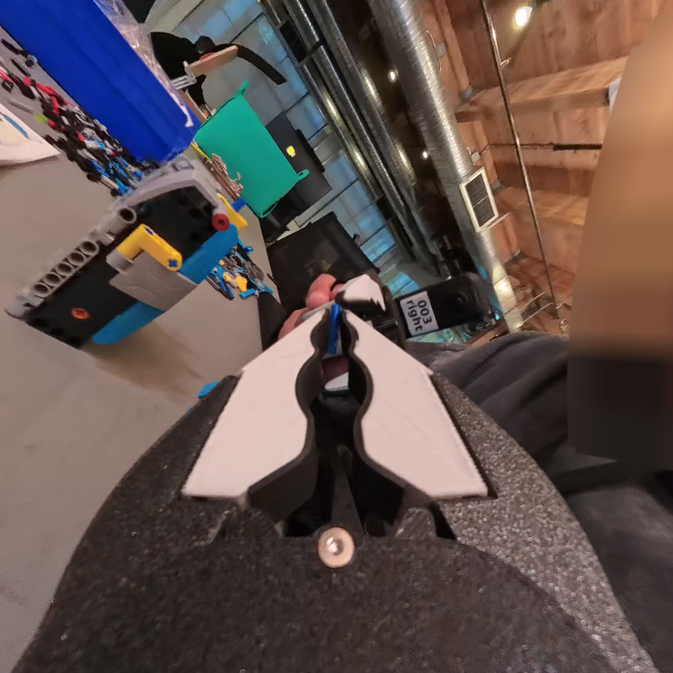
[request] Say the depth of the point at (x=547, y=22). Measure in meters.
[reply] 2.619 meters
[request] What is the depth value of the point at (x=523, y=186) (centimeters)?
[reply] 392.9 centimeters
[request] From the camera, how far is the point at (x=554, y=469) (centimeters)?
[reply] 29.0 centimeters
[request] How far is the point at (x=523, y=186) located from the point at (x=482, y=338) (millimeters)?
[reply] 2099 millimeters
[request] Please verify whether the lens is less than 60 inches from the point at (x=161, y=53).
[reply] No
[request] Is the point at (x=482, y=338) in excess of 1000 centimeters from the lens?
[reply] No
